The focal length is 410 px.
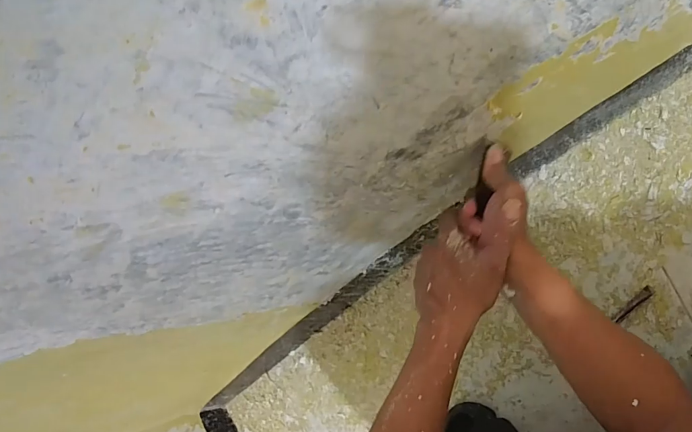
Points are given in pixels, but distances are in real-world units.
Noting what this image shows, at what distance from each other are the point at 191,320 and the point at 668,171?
2.121 feet

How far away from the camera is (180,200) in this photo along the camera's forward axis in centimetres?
27.2

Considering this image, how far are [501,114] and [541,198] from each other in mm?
240

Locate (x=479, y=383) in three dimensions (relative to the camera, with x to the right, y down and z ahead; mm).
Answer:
(205, 263, 586)

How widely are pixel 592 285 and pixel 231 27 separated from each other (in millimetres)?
534

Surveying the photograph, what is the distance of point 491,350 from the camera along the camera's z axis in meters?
0.579

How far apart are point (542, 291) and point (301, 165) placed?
0.241m

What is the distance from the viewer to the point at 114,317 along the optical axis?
1.178 feet

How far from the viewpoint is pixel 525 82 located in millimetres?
322

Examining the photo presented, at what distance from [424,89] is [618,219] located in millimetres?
373

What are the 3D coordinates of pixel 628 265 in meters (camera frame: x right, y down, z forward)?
(0.377, 0.057, 0.458)

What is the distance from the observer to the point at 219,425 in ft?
3.267

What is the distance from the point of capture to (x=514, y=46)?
271 millimetres

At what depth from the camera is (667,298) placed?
419mm

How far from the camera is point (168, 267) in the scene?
343 mm

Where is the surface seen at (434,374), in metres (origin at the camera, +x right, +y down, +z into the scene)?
(0.074, 0.137, 0.331)

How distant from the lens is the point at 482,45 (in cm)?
26.1

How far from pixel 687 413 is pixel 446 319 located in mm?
237
